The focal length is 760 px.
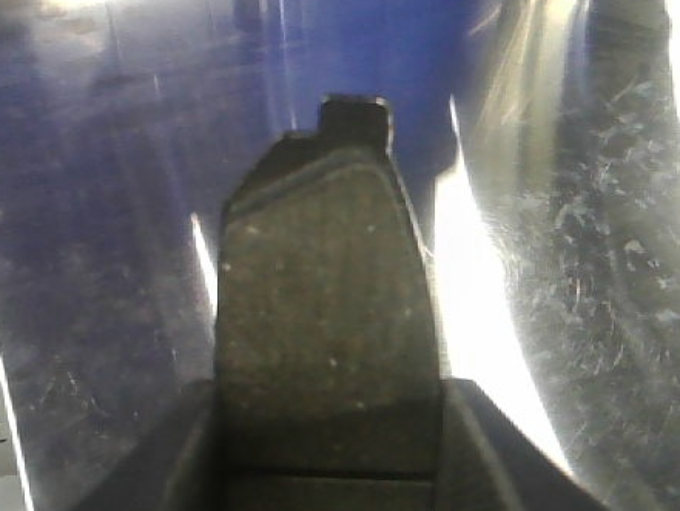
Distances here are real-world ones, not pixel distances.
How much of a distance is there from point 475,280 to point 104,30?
276 mm

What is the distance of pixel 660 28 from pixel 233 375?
22.75 inches

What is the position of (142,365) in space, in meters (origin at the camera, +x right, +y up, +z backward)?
(-0.086, -0.048, -0.333)

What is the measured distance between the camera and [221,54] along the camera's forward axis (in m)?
0.478

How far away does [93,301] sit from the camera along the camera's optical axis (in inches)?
13.71

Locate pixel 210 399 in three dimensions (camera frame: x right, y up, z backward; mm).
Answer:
(-19, -21, -113)

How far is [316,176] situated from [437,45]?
1.470ft

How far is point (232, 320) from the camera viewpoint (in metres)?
0.111

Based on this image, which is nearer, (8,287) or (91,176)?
(8,287)

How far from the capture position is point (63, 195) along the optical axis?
1.260 ft

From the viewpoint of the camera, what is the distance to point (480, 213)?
0.425 m

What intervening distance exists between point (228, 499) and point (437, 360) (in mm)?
38

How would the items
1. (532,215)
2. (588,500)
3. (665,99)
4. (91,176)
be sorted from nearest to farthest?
(588,500) → (91,176) → (532,215) → (665,99)

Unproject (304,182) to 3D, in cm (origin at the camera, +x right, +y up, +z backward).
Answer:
(-0.5, 1.0, -10.6)

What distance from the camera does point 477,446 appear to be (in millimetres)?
98

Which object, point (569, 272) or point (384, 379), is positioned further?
point (569, 272)

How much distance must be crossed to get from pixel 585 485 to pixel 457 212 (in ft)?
0.522

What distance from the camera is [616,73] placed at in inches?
21.23

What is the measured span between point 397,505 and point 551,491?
3.5 centimetres

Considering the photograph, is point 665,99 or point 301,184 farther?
point 665,99

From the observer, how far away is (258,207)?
0.107 metres

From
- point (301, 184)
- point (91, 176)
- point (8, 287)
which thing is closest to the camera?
point (301, 184)

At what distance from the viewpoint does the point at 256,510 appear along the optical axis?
11.7cm
